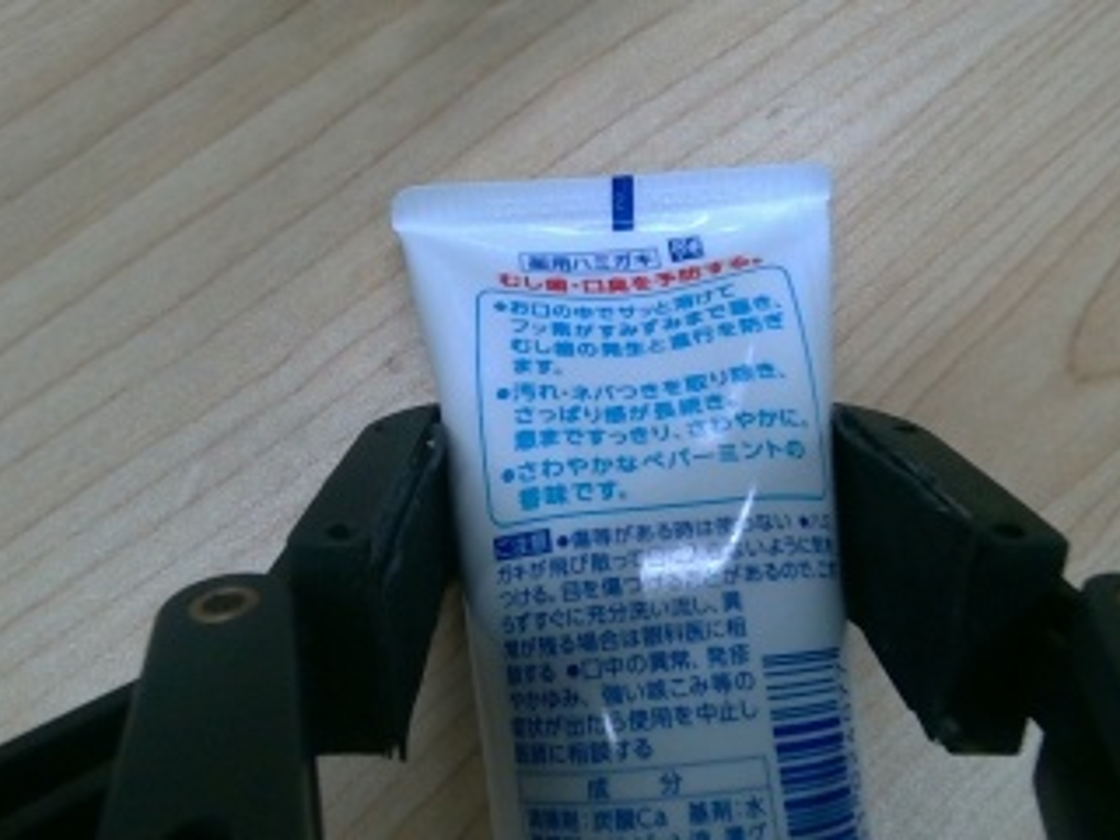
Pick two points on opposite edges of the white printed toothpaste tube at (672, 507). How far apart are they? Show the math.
Physical size ~ 3.9 cm
Endpoints: (458, 519), (832, 499)
Apparent size = sqrt((832 - 458)**2 + (519 - 499)**2) = 375 px
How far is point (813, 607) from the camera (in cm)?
7.6
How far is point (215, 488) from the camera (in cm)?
11.0
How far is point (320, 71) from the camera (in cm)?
11.8
